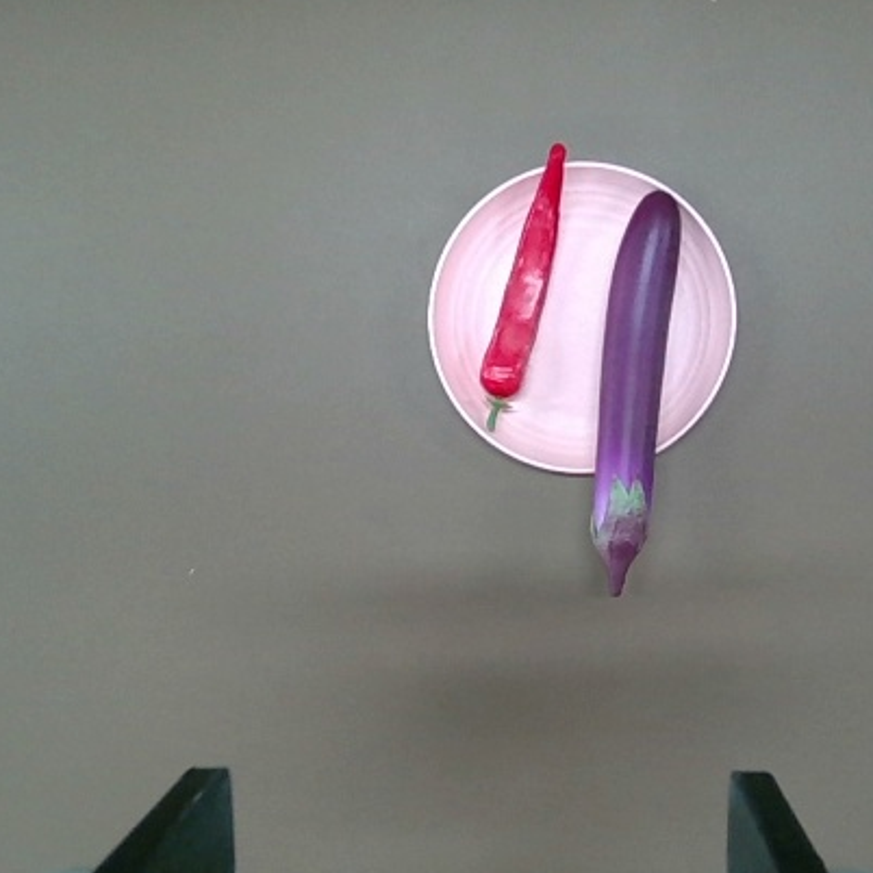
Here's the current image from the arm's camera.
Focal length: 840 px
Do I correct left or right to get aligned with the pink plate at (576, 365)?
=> It's right for the pink plate at (576, 365).
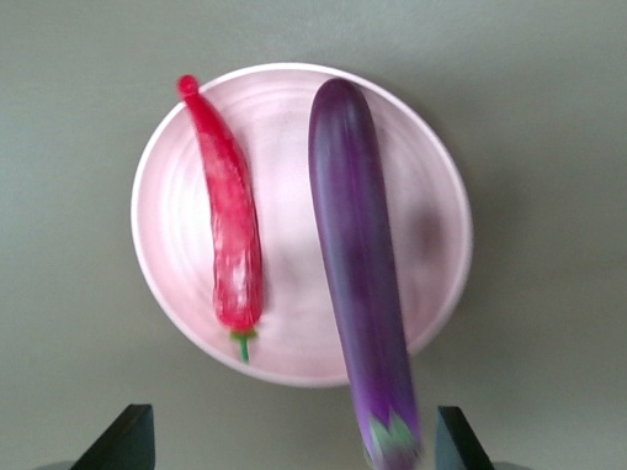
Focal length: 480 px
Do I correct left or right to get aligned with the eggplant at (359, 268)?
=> It's right for the eggplant at (359, 268).
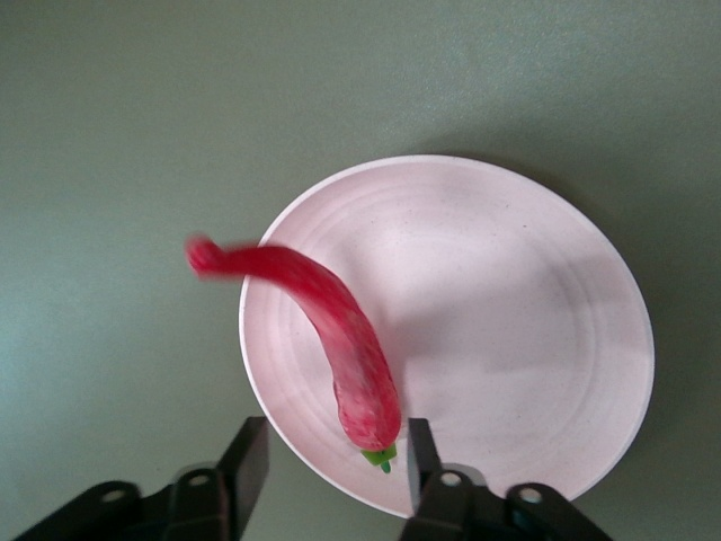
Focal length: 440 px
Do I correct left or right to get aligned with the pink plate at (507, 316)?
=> It's right for the pink plate at (507, 316).
